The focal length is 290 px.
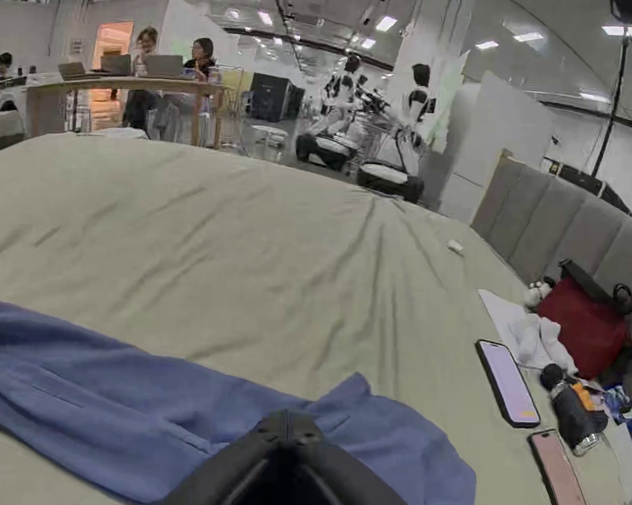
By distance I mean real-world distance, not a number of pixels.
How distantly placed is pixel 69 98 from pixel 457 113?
13.780 feet

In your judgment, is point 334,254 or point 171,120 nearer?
point 334,254

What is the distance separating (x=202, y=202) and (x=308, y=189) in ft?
1.183

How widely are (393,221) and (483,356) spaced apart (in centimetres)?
49.8

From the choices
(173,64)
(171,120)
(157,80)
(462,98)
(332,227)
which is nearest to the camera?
(332,227)

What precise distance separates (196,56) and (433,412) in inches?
113.28

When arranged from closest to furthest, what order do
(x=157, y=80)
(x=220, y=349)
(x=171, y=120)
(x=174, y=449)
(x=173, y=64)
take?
1. (x=174, y=449)
2. (x=220, y=349)
3. (x=157, y=80)
4. (x=173, y=64)
5. (x=171, y=120)

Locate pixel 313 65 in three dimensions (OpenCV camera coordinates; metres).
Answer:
(0.026, -5.238, 7.111)

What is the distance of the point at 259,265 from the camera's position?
42.4cm

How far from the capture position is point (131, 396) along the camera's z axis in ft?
0.576

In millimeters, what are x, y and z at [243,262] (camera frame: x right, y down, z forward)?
(-106, 14, 418)

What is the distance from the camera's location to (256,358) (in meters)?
0.274

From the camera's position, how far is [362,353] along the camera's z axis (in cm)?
32.7

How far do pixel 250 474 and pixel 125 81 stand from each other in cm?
219.7

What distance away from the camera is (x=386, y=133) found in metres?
3.535

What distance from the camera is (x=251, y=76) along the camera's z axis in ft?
22.845

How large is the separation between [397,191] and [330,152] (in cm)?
114.4

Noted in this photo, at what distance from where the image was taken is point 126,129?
4.194ft

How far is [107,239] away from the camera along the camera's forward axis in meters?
0.367

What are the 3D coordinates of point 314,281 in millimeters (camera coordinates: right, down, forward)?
(-2, 43, 427)

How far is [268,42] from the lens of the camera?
6784mm

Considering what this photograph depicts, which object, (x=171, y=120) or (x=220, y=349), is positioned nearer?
(x=220, y=349)
